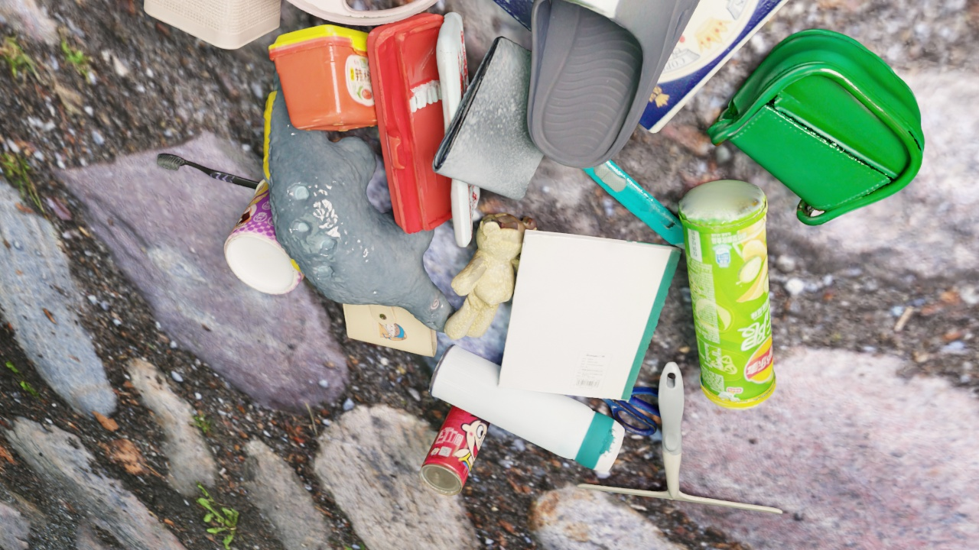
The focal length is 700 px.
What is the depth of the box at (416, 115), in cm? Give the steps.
Edge pixels: (438, 14), (459, 247)
Real size ~ 20.6 cm
Size in pixels = sqrt((459 - 438)**2 + (247 - 14)**2) = 234 px
Distance = focal length * real size / size in pixels = 700 * 20.6 / 234 = 61.6 cm
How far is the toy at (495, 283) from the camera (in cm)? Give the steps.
Edge pixels: (503, 213), (459, 339)
Real size ~ 13.7 cm
Size in pixels = sqrt((503 - 459)**2 + (339 - 213)**2) = 133 px
Distance = focal length * real size / size in pixels = 700 * 13.7 / 133 = 72.1 cm
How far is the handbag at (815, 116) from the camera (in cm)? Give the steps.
Edge pixels: (764, 58), (907, 184)
Real size ~ 14.5 cm
Size in pixels = sqrt((907 - 764)**2 + (184 - 58)**2) = 191 px
Distance = focal length * real size / size in pixels = 700 * 14.5 / 191 = 53.1 cm
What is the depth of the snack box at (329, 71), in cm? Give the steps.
Edge pixels: (269, 57), (367, 57)
Real size ~ 8.6 cm
Size in pixels = 367 - 269 = 98 px
Distance = focal length * real size / size in pixels = 700 * 8.6 / 98 = 61.4 cm
